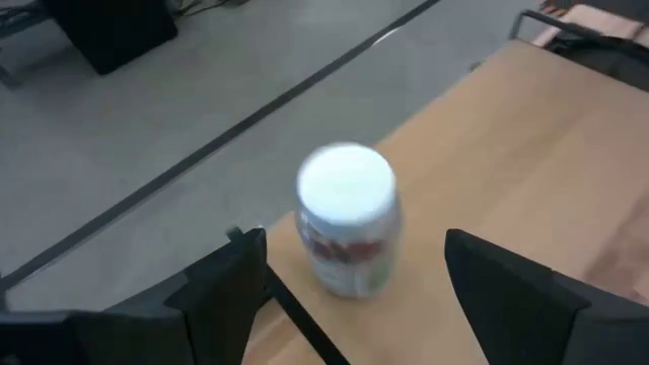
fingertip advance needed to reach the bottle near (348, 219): 1.8 in
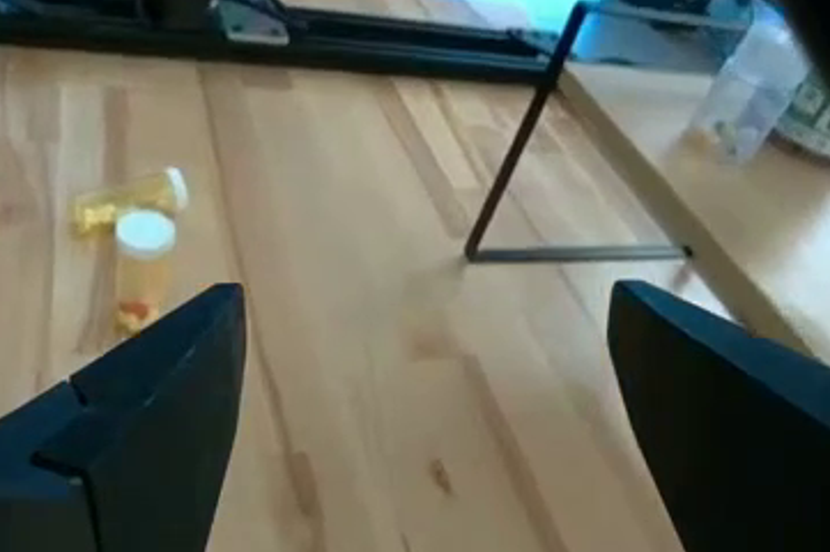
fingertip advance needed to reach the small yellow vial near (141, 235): 8.6 in
